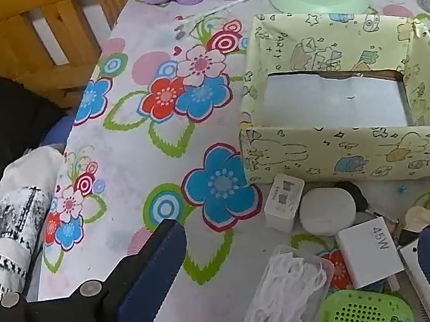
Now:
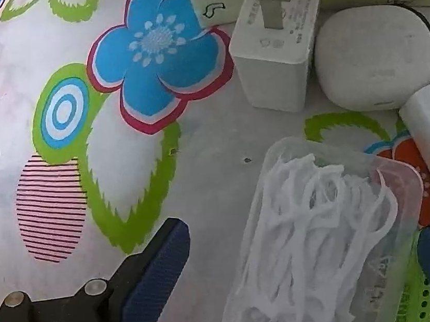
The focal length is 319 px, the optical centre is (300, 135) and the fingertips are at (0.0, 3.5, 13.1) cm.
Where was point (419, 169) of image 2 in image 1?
[340, 264]
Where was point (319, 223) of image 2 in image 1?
[291, 278]
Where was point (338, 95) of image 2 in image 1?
[307, 228]
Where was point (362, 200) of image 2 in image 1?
[311, 273]
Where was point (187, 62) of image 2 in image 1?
[239, 199]
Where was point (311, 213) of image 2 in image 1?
[288, 275]
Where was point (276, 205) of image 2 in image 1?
[275, 270]
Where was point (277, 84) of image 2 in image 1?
[281, 223]
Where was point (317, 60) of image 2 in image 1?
[299, 212]
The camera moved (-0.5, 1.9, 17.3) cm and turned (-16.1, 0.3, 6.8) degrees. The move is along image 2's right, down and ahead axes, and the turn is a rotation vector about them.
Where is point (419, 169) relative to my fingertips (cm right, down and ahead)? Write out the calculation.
Match in image 1: (340, 264)
Lens distortion: large, but it mostly cancels out here
With the camera's turn undone = (340, 264) rotated by (16.1, -0.3, -6.8) degrees = (345, 163)
Parallax in x = 345 - 419 = -74 px
Pixels from centre = 345 - 300 = 45 px
Depth = (focal length × move right - pixels from centre × move ahead) / parallax = (319 × (-0.5) - 45 × 17.3) / (-74) = (-159.5 - 778.5) / (-74) = -938 / (-74) = 12.7 cm
Right of the camera ≈ 5.0 cm
Down from the camera ≈ 1.4 cm
From the fingertips = (right, down, depth) - fingertips = (5.0, 1.4, 12.7) - (0.0, 3.5, 13.1) = (5.0, -2.1, -0.4) cm
Between the fingers? no
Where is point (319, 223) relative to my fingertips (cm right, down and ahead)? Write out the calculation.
Match in image 1: (291, 278)
Lens distortion: too large to triangulate
Estimated depth ≈ 11.0 cm
Right of the camera = (x - centre x) × depth / focal length = (319 - 300) × 11.0 / 319 = 0.7 cm
Down from the camera = (y - centre y) × depth / focal length = (223 - 135) × 11.0 / 319 = 3.0 cm
From the fingertips = (right, down, depth) - fingertips = (0.7, 3.0, 11.0) - (0.0, 3.5, 13.1) = (0.7, -0.5, -2.1) cm
Between the fingers? yes
